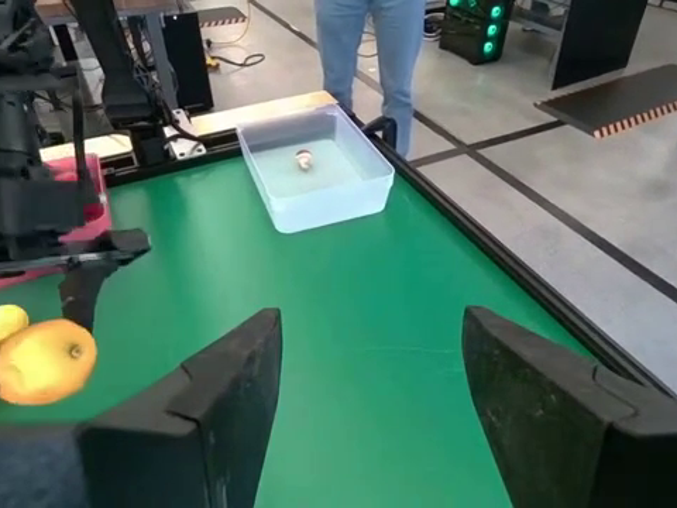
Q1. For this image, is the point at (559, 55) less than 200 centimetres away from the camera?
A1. No

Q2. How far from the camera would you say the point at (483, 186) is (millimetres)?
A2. 2327 millimetres

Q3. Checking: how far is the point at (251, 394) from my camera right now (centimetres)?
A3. 8.0 centimetres

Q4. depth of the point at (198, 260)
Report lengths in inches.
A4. 24.6 inches

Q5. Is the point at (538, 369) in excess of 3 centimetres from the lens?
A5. Yes

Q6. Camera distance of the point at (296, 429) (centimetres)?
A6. 44.9 centimetres

